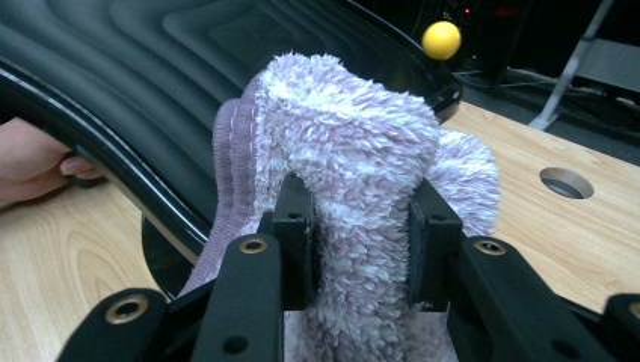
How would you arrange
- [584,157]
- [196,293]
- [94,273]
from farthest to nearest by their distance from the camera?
[584,157], [94,273], [196,293]

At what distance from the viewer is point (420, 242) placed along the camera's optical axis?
0.253 feet

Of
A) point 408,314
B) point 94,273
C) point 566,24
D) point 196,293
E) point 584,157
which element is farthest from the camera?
point 566,24

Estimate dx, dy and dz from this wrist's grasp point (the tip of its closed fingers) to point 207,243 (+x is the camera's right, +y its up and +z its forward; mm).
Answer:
(-52, -18, 14)

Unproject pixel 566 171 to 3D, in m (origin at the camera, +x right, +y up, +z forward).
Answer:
(0.274, 0.010, 0.360)

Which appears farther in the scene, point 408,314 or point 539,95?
point 539,95

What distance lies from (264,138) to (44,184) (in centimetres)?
31.4

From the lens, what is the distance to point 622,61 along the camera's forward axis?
123.1 centimetres

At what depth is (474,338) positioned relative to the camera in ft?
0.206

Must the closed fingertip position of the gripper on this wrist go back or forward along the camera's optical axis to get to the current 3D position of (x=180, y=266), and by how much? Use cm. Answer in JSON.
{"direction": "forward", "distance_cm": 15.2}

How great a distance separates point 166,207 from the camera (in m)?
0.132

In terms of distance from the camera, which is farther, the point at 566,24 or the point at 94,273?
the point at 566,24

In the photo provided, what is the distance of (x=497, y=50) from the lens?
5.024 feet

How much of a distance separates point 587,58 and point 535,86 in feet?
1.469

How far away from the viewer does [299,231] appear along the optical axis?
0.243ft

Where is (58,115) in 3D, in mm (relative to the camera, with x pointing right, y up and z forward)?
(-120, 30, 149)

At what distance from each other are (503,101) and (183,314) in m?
1.887

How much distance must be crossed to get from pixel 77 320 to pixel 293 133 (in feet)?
0.813

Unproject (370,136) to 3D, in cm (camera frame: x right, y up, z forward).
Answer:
(1.3, 1.2, 8.6)

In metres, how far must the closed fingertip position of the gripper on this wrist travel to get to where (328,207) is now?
0.026

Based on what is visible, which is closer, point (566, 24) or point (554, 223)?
point (554, 223)

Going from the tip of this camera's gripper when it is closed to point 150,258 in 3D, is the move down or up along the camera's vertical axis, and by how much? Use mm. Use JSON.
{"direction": "down", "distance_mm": 58}

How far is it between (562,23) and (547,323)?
1987 millimetres

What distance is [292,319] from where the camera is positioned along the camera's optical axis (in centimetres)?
9.0

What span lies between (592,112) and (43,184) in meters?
2.051

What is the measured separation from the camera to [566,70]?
1.329m

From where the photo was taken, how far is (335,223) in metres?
0.086
